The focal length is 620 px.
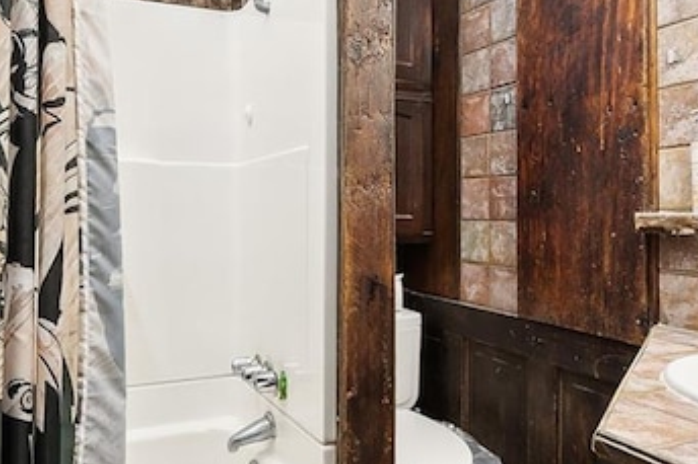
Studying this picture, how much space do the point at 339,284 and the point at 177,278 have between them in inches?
34.1

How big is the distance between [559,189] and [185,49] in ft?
4.52

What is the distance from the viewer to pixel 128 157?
2.13 m

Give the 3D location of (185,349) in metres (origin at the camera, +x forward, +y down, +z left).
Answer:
(2.20, 0.42, 0.59)

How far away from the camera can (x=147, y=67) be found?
2.15 meters

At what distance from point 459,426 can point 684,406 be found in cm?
165

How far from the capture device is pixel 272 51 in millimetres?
1911

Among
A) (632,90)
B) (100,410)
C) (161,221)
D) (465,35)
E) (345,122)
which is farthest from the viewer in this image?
(465,35)

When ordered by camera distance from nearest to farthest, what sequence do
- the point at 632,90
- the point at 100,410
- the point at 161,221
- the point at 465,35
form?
the point at 100,410, the point at 632,90, the point at 161,221, the point at 465,35

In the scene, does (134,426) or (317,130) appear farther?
(134,426)

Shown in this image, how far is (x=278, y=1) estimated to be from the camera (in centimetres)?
186

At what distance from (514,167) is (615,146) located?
0.47m

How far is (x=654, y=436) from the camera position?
0.87m

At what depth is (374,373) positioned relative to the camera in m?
1.59

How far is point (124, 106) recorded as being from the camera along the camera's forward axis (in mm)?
2118

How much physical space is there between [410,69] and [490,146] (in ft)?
1.68

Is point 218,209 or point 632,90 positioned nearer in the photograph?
point 632,90

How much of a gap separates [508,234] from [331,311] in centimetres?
101

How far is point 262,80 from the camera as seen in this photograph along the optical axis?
200cm

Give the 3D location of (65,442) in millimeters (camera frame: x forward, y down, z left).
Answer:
(1002, 352, 475)

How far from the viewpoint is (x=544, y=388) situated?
2.13m

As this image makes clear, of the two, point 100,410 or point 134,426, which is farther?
point 134,426

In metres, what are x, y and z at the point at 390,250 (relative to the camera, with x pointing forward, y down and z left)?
(1.61, 0.05, -0.10)
